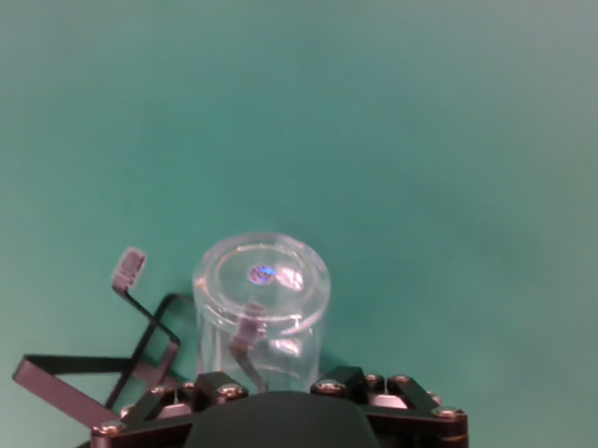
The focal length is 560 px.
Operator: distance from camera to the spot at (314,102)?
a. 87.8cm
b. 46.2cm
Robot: b
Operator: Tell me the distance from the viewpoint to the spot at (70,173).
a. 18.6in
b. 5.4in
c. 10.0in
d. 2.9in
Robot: a
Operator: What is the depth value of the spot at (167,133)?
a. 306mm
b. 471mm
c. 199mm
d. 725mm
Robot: b
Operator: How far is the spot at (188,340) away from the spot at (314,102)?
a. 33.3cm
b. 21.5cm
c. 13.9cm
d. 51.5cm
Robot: b
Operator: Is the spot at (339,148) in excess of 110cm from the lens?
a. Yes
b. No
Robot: b
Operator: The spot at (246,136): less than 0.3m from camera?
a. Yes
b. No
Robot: b
